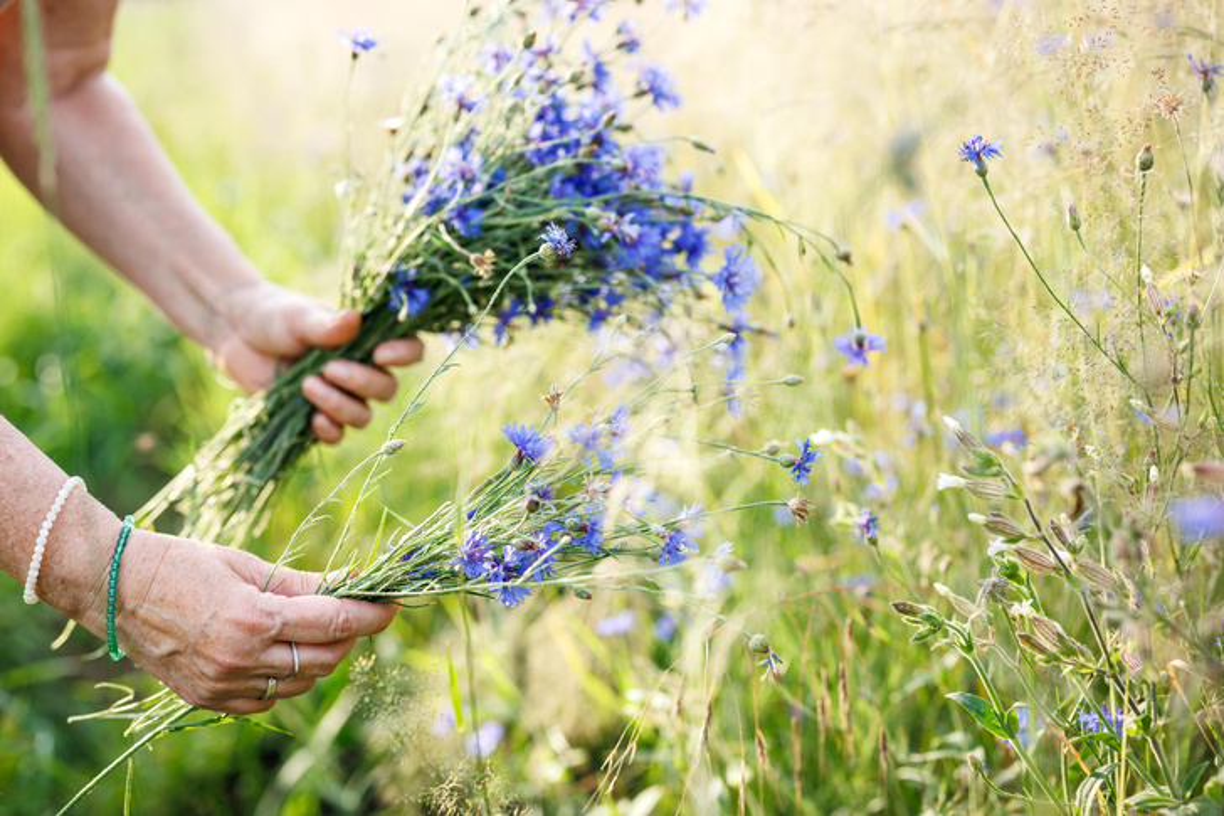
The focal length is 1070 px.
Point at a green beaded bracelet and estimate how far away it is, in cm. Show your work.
Pixel: (113, 588)
Opposite edges: (111, 658), (125, 519)
Apparent size = √((125 − 111)² + (658 − 519)²) = 140 px
True size ≈ 6.3 cm
Depth = focal length × true size ÷ apparent size = 1070 × 6.3 ÷ 140 = 48.1 cm
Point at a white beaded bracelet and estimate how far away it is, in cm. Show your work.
Pixel: (46, 534)
Opposite edges: (24, 599), (71, 476)
Apparent size = √((71 − 24)² + (599 − 476)²) = 132 px
True size ≈ 5.9 cm
Depth = focal length × true size ÷ apparent size = 1070 × 5.9 ÷ 132 = 47.8 cm
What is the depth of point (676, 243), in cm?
60.1
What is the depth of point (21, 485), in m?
0.479
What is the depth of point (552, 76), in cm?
58.1
